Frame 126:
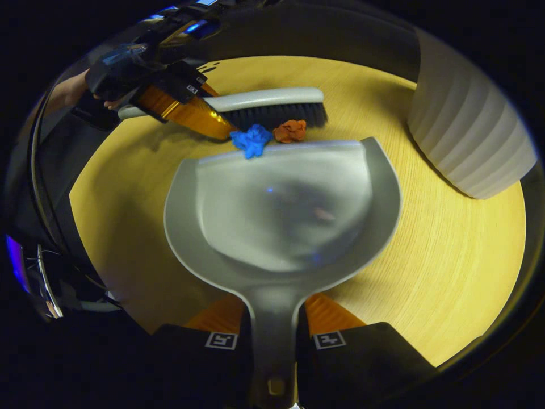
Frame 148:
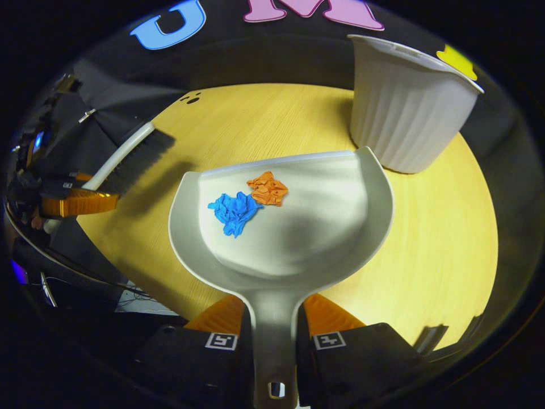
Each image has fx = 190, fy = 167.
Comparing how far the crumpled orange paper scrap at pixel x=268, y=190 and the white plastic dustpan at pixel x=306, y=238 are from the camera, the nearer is the white plastic dustpan.
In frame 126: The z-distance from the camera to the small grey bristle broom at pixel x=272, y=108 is 16.3 cm.
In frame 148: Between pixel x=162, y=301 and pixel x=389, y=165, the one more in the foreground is pixel x=162, y=301.
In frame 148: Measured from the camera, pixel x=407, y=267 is 17.0 cm away.
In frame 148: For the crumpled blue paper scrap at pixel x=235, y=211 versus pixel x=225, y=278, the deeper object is the crumpled blue paper scrap at pixel x=235, y=211.
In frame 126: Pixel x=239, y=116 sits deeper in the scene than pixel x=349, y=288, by 5.0 cm.
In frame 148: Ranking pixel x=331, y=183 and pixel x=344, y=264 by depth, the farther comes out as pixel x=331, y=183.
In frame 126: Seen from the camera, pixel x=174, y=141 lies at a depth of 23.8 cm.
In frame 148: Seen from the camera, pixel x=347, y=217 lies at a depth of 15.1 cm.
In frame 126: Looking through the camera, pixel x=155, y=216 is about 18.5 cm away.
